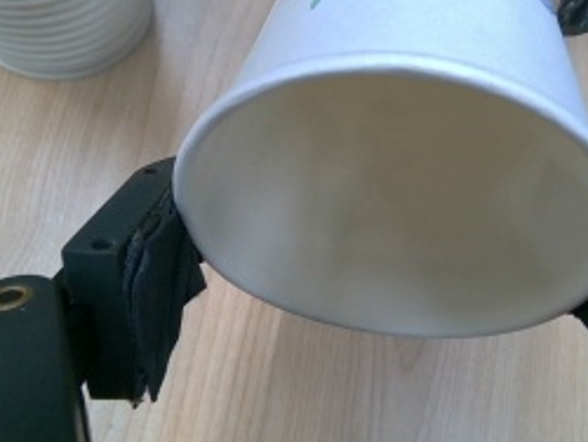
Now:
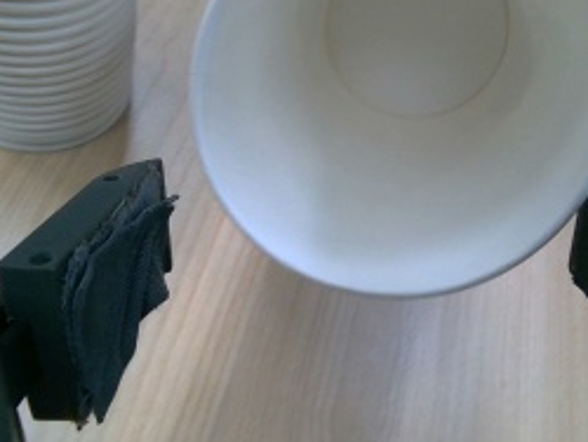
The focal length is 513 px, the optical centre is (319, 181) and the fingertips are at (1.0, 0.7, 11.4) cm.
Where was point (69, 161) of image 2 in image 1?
[104, 83]
